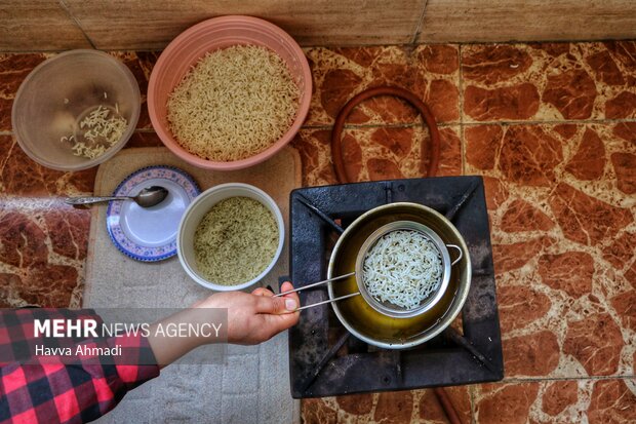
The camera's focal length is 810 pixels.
Compute the depth of the metal strainer seen at column 388, row 305 in camera coordinates. [m] Answer in JSON. Answer: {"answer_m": 1.14}
How far away does the spot at pixel column 82, row 32 sit from the point where this was shot, in m? Answer in JSON. Answer: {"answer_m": 1.50}
Depth reading at the white ceramic bowl seen at column 199, row 215, in m? Answer in JSON. Answer: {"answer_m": 1.42}
Quick one: the patterned ceramic plate seen at column 150, row 221 nearer the lens than the metal pot seen at column 386, row 315? Answer in JSON. Answer: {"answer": false}
Find the distance between the spot at pixel column 184, row 171 and the camera. [m] Answer in JSON. Answer: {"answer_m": 1.50}
how far away is the spot at pixel column 94, row 205 from the camera in this shot
[m] Answer in JSON. Answer: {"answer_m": 1.50}
i need the depth for the spot at pixel column 332, row 1
[m] Answer in JSON. Answer: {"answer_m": 1.42}
how far is the metal pot seen at column 386, row 315 from the patterned ceramic plate seen at column 150, row 221 in real life
[m] Answer in JSON. Answer: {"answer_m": 0.54}
